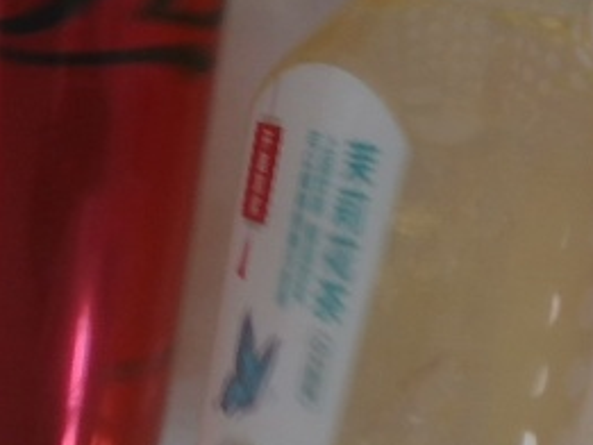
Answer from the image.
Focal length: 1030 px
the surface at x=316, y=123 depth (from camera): 0.170 metres
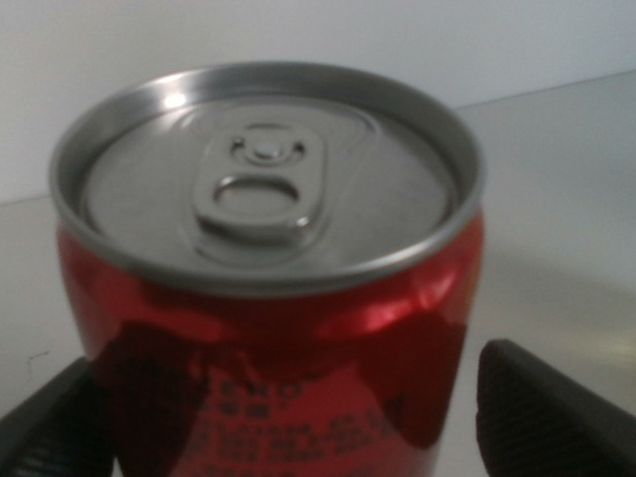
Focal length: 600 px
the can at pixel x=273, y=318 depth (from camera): 0.231 metres
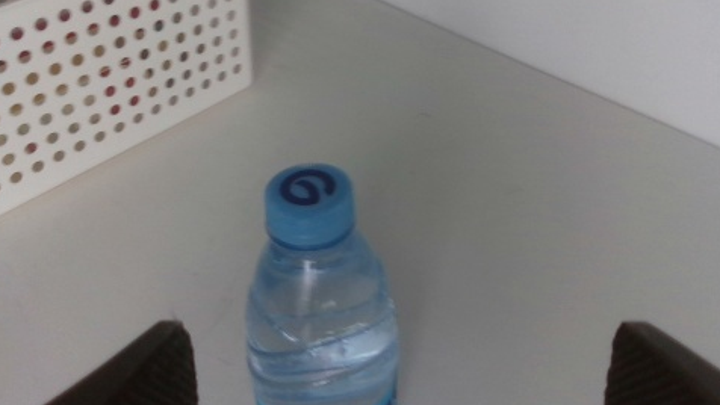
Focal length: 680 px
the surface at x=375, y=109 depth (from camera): 0.576 metres
